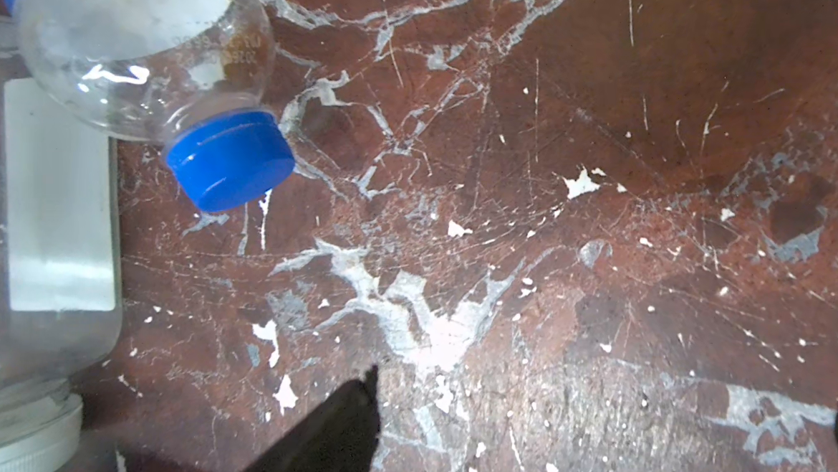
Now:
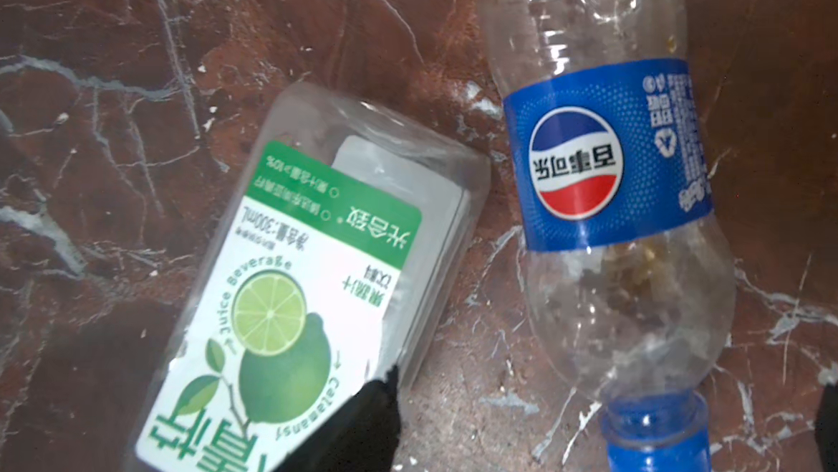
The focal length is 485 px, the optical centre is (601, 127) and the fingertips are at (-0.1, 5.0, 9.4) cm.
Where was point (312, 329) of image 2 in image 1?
out of view
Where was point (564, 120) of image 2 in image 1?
out of view
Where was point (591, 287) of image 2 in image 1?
[45, 30]
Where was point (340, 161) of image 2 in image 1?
out of view
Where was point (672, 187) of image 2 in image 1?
out of view
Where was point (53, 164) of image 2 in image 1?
out of view
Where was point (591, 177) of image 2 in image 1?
out of view
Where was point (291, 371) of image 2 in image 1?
out of view
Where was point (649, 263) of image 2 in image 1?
out of view
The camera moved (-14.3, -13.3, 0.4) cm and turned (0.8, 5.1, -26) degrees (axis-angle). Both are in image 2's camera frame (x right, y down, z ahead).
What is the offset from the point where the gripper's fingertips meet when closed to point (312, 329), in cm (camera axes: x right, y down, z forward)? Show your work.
Match in image 1: out of view, so can't triangulate
Depth ≈ 14.1 cm
Right of the camera ≈ -8.4 cm
Down from the camera ≈ 5.5 cm
Offset = (right, down, depth) − fingertips = (-8.4, 5.5, 14.1) − (-0.1, 5.0, 9.4) = (-8.3, 0.5, 4.7) cm
Between the fingers? no
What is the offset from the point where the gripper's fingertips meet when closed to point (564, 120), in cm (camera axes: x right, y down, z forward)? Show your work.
Match in image 1: out of view, so can't triangulate
Depth ≈ 12.3 cm
Right of the camera = (x − centre x) × depth ÷ focal length = (564 − 601) × 12.3 ÷ 485 = -0.9 cm
Down from the camera = (y − centre y) × depth ÷ focal length = (120 − 127) × 12.3 ÷ 485 = -0.2 cm
Offset = (right, down, depth) − fingertips = (-0.9, -0.2, 12.3) − (-0.1, 5.0, 9.4) = (-0.8, -5.2, 2.9) cm
Between the fingers? no
